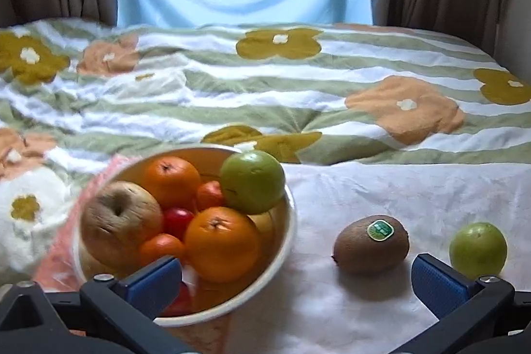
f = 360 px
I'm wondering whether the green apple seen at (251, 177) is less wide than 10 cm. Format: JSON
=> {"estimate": true}
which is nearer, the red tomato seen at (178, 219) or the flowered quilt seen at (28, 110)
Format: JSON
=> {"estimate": "red tomato"}
